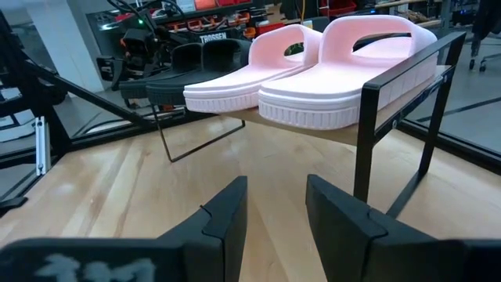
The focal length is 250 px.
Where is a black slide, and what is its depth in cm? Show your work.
Position in the image: (225, 52)
Opposite edges: (150, 101), (247, 40)
Span in pixels = sqrt((247 - 150)**2 + (101 - 40)**2) = 115 px
Actual span ~ 15.8 cm
Depth = focal length * actual span / span in pixels = 250 * 15.8 / 115 = 34.3 cm
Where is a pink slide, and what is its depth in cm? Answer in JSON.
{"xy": [310, 100], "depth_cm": 16.4}
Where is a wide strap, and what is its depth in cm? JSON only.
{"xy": [270, 45], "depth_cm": 31.5}
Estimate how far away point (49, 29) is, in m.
3.999
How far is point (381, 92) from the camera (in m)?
0.157
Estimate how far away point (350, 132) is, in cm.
17.5
